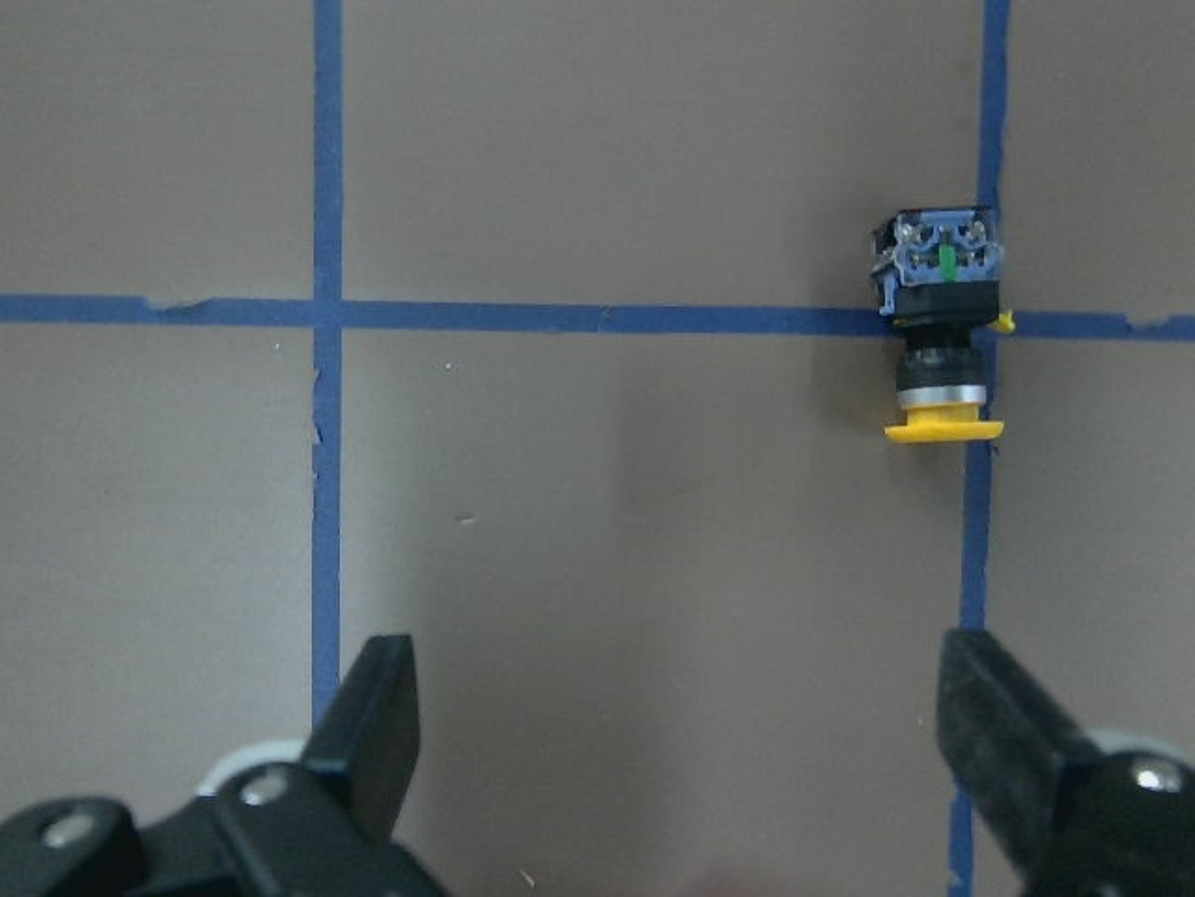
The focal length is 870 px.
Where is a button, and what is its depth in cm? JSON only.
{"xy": [945, 339], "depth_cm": 28.2}
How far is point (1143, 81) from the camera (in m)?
0.312
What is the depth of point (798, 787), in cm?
30.5
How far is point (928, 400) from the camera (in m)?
0.285
